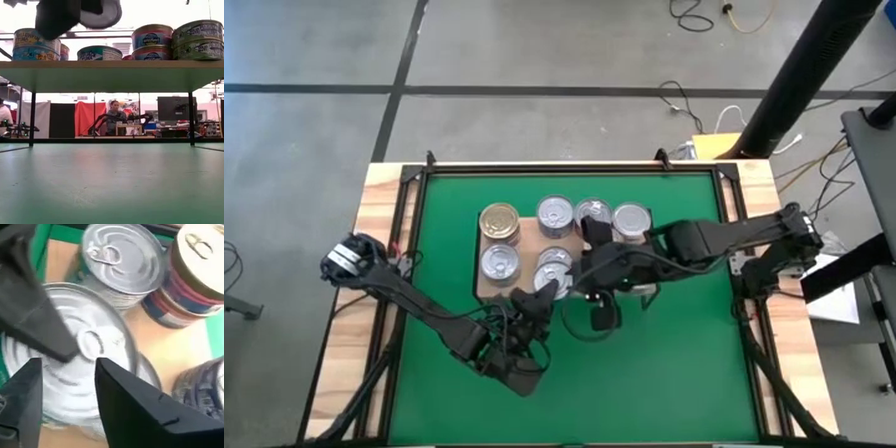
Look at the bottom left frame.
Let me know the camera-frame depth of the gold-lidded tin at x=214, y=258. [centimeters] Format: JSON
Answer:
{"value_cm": 28.1}
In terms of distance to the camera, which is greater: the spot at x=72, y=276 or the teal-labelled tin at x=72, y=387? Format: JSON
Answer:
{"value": "spot at x=72, y=276"}
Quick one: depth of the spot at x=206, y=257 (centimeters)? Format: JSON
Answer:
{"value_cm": 27.7}
